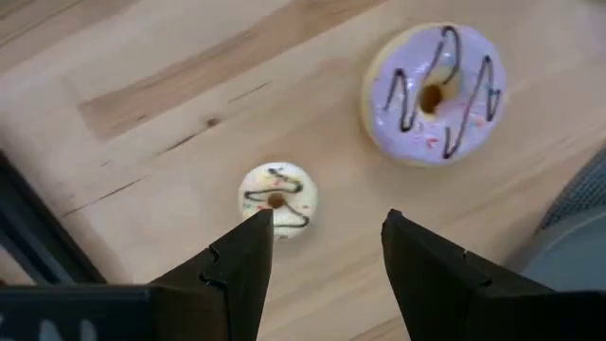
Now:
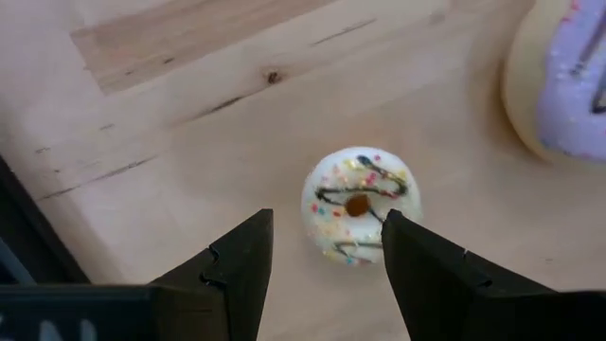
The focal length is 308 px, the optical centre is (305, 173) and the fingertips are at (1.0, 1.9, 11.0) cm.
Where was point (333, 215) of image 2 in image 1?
[257, 207]
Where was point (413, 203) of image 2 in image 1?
[309, 196]
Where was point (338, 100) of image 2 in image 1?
[256, 133]
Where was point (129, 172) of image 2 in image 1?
[122, 192]
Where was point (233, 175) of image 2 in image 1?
[192, 188]
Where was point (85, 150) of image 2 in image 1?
[90, 180]
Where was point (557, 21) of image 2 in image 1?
[372, 80]
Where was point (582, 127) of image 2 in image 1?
[397, 140]
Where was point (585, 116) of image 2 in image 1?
[398, 134]
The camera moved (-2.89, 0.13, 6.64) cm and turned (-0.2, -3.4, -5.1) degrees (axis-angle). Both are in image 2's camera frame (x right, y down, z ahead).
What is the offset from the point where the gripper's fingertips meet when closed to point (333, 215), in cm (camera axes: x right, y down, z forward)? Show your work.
In image 1: (257, 207)
Lens distortion: small
With the camera's turn undone = (257, 207) rotated by (0.2, 3.4, 5.1) degrees = (273, 202)
Disparity in x = 273 - 333 = -60 px
Pixels from centre = 273 - 305 = -32 px
Depth = (focal length * move right - pixels from centre * move ahead) / disparity = (308 * (-2.89) - (-32) * 6.64) / (-60) = (-890.12 - (-212.48)) / (-60) = -677.64 / (-60) = 11.3 cm
Right of the camera = (x - centre x) * depth / focal length = (333 - 305) * 11.3 / 308 = 1.0 cm
Down from the camera = (y - centre y) * depth / focal length = (215 - 173) * 11.3 / 308 = 1.5 cm
From the fingertips = (right, down, depth) - fingertips = (1.0, 1.5, 11.3) - (1.0, 1.9, 11.0) = (0.0, -0.4, 0.3) cm
Between the fingers? yes
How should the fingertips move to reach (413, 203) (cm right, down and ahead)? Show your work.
In image 1: (309, 196)
Lens distortion: small
With the camera's turn undone = (309, 196) rotated by (0.2, 3.4, 5.1) degrees = (325, 196)
Disparity in x = 325 - 413 = -88 px
Pixels from centre = 325 - 305 = 20 px
Depth = (focal length * move right - pixels from centre * move ahead) / disparity = (308 * (-2.89) - 20 * 6.64) / (-88) = (-890.12 - 132.8) / (-88) = -1022.92 / (-88) = 11.6 cm
Right of the camera = (x - centre x) * depth / focal length = (413 - 305) * 11.6 / 308 = 4.1 cm
Down from the camera = (y - centre y) * depth / focal length = (203 - 173) * 11.6 / 308 = 1.1 cm
From the fingertips = (right, down, depth) - fingertips = (4.1, 1.1, 11.6) - (1.0, 1.9, 11.0) = (3.1, -0.8, 0.6) cm
Between the fingers? maybe
